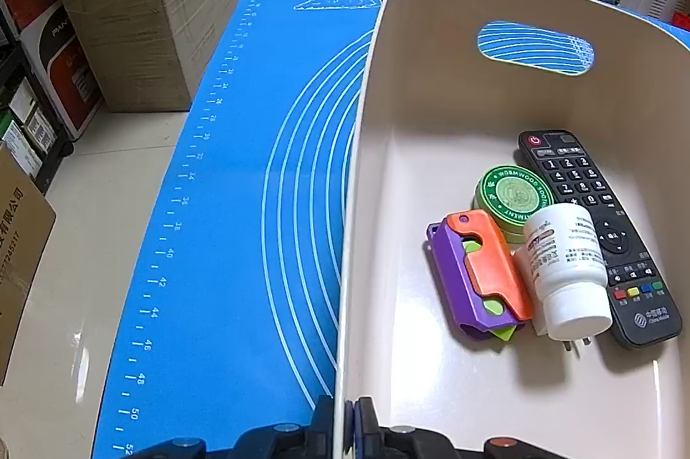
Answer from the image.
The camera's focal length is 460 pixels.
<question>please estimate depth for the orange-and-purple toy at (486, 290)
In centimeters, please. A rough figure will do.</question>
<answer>Maybe 23 centimeters.</answer>
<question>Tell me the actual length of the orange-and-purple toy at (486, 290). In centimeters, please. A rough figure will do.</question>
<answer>I'd put the orange-and-purple toy at (486, 290) at 7 centimeters.</answer>
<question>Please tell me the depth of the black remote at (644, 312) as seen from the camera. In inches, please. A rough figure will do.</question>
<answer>Its depth is about 9 inches.</answer>
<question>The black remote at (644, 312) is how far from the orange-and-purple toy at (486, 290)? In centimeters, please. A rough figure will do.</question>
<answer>Estimated: 10 centimeters.</answer>
